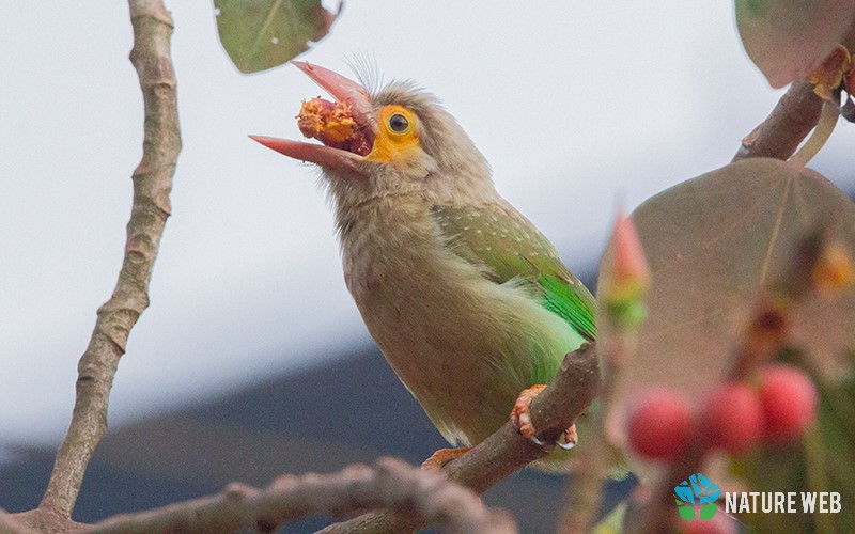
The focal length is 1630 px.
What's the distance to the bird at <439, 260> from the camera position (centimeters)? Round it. ~52 cm
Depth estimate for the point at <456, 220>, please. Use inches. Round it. ~21 in
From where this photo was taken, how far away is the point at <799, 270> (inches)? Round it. ~9 in
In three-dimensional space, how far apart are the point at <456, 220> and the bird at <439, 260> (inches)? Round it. ~1 in
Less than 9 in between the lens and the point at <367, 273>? No
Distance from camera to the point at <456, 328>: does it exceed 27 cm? Yes
